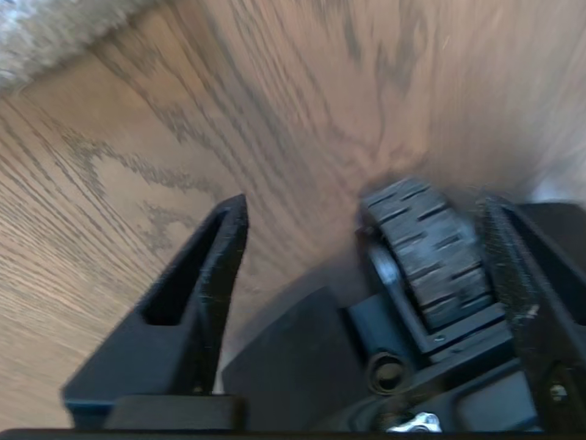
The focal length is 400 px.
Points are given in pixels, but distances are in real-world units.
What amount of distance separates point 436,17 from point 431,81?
2.07 inches

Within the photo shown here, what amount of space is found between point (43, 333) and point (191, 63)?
11.58 inches

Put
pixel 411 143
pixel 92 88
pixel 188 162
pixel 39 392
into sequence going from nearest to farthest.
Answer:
pixel 92 88
pixel 188 162
pixel 411 143
pixel 39 392

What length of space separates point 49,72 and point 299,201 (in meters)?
0.206

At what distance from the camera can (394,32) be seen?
0.929 ft

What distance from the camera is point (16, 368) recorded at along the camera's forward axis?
41.5cm

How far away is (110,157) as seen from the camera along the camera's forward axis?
0.270m

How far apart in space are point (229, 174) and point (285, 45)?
0.104m

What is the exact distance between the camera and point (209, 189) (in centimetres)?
31.5

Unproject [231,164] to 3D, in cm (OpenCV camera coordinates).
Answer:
(-4.4, -4.2, 30.6)

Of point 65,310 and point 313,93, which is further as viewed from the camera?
point 65,310

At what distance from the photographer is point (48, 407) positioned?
0.480m

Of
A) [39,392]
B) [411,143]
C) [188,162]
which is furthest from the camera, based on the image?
[39,392]

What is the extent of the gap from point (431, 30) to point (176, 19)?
18.2 centimetres

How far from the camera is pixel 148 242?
0.334m

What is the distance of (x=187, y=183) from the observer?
0.303 metres

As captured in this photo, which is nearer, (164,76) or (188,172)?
(164,76)

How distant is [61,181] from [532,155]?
0.457 m

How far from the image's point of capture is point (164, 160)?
28.4 cm

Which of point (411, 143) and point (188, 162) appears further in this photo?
point (411, 143)

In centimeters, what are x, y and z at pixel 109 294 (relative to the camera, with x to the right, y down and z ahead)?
(-16.0, 6.6, 37.0)

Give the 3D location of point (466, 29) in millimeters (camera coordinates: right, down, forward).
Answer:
(135, -148, 298)

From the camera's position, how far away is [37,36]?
202 millimetres
